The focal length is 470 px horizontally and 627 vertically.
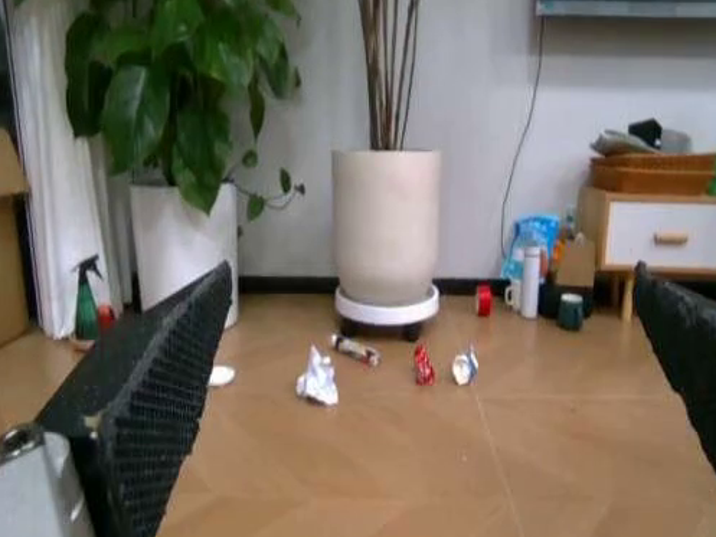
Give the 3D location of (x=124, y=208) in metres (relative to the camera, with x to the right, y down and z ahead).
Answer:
(-0.983, -0.191, 1.985)

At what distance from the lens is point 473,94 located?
200.6cm

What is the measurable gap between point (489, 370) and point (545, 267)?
1.899ft

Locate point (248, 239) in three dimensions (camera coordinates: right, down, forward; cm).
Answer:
(-51.6, -10.1, 220.1)

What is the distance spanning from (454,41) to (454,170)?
41.6cm

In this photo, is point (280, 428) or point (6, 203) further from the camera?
point (6, 203)

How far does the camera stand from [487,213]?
207.0cm

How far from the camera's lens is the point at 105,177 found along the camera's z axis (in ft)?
5.982

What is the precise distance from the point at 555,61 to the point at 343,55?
0.925m

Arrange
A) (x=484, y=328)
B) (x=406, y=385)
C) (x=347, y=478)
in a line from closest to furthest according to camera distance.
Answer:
(x=347, y=478), (x=406, y=385), (x=484, y=328)

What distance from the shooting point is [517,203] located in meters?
2.049

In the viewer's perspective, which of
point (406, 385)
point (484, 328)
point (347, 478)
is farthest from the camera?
point (484, 328)

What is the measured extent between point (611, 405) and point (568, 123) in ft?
3.580

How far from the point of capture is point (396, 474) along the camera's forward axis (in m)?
1.019

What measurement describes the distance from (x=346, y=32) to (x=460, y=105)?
21.77 inches

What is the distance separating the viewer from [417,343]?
1670 millimetres

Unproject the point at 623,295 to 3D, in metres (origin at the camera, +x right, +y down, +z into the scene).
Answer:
(1.129, 0.087, 1.906)

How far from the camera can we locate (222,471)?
41.02 inches

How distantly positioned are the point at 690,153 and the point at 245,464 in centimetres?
180.1

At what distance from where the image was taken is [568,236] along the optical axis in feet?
6.429

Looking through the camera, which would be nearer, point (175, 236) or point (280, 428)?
point (280, 428)

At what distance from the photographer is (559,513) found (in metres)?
0.898

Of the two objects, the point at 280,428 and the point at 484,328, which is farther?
the point at 484,328
